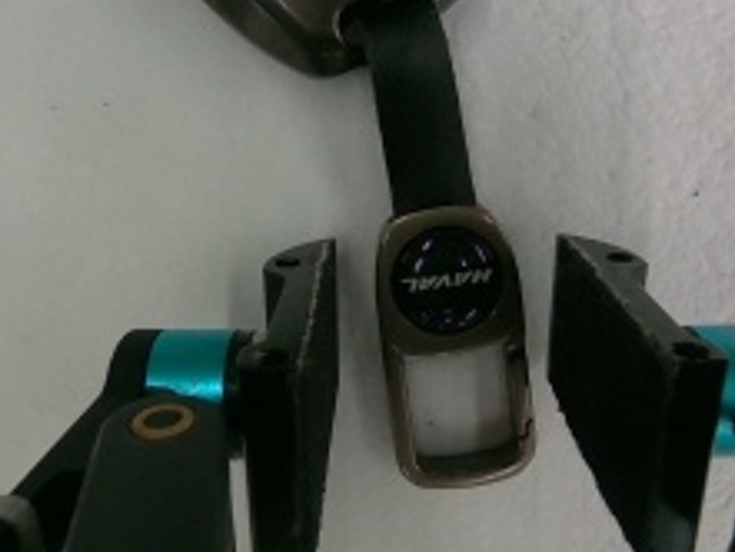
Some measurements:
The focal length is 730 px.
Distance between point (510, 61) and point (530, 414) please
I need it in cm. 5.4
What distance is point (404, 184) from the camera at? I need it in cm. 10.2
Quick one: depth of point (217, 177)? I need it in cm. 10.9
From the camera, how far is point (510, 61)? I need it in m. 0.107
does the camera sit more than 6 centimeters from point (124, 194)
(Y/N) Y
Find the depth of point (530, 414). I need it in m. 0.113
